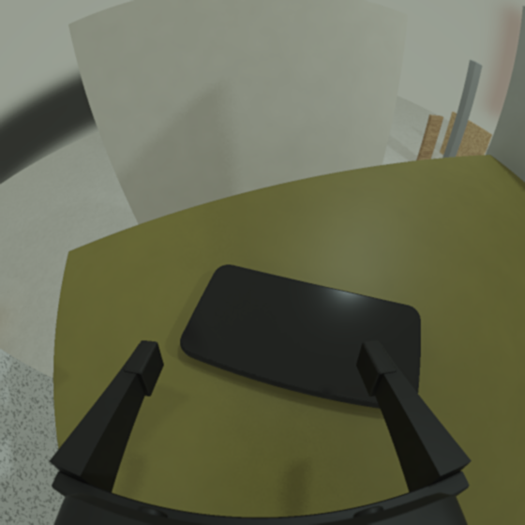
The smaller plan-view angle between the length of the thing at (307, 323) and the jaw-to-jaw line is 18 degrees.
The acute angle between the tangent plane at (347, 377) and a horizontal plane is 0 degrees.
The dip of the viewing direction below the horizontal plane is 51 degrees.
